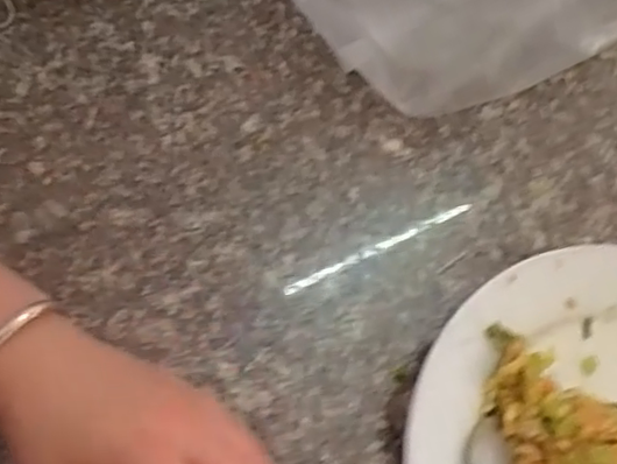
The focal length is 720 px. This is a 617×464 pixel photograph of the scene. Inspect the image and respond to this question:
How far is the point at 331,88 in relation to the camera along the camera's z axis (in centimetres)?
44.5

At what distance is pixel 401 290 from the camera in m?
0.40

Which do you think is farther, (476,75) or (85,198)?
(476,75)

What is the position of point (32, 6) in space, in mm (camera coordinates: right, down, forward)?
(-170, -138, 434)

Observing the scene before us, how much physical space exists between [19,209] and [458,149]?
259mm

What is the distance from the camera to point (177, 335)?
1.209 feet

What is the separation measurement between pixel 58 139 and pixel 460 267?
0.24 m

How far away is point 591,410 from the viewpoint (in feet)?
1.11

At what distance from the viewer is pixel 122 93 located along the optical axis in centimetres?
42.0

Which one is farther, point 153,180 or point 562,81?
point 562,81

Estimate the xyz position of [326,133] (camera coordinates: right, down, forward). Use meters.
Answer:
(0.010, -0.059, 0.434)

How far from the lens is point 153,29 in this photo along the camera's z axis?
0.45 m

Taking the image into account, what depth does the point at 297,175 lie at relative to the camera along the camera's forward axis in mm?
421

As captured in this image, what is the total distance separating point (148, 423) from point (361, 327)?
0.14 meters

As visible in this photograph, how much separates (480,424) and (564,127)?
0.21 metres

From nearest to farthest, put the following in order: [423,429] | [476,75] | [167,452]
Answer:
[167,452]
[423,429]
[476,75]

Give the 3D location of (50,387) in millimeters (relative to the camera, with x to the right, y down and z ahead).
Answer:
(-108, 65, 292)

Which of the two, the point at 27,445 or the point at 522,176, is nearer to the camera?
the point at 27,445

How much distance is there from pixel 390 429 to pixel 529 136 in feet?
0.68

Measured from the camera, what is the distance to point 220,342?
0.37m

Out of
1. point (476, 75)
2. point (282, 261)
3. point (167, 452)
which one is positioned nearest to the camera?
point (167, 452)

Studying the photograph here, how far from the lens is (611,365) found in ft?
1.29

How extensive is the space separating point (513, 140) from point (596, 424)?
0.19 meters
